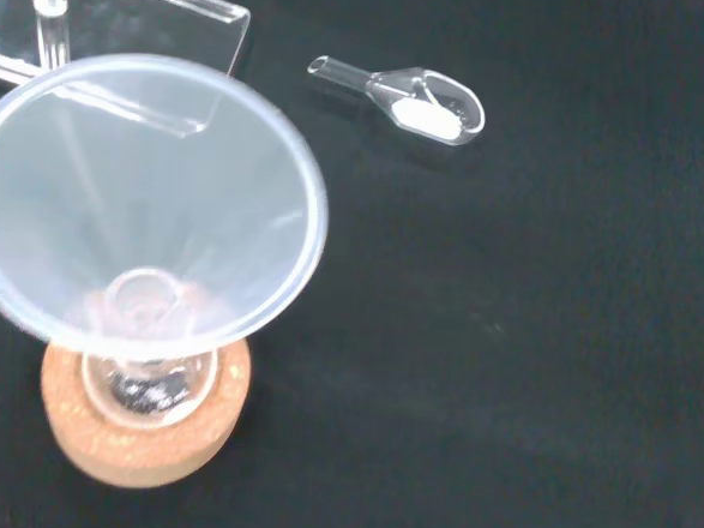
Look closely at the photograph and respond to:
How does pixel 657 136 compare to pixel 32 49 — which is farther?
pixel 657 136

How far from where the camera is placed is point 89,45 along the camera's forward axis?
1.315ft

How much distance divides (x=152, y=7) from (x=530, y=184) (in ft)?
0.796

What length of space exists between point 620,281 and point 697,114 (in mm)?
167

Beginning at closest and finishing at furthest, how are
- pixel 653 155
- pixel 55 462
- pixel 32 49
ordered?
1. pixel 55 462
2. pixel 32 49
3. pixel 653 155

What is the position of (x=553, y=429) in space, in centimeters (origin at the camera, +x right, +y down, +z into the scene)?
(9.9, 8.1, 36.1)

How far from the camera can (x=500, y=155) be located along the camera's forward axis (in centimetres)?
43.8

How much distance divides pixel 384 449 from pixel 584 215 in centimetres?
19.4

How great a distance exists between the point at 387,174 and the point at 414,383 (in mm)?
122

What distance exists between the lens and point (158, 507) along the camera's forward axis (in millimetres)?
299

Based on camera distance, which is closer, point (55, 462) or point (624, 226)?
point (55, 462)

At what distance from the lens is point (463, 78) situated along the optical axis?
1.521ft

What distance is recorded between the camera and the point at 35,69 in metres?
0.385

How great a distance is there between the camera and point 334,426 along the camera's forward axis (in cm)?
33.3

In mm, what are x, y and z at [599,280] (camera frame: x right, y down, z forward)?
(139, 9, 413)

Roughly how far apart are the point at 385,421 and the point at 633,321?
16.0 centimetres

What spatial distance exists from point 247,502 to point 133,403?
0.067 m

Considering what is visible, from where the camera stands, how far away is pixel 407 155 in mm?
420

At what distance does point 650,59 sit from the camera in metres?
0.522

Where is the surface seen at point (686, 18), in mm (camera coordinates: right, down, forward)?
(254, -187, 559)

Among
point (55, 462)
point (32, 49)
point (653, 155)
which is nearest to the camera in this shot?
point (55, 462)

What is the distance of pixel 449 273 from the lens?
38.8 cm

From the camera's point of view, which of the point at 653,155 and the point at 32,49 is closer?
the point at 32,49
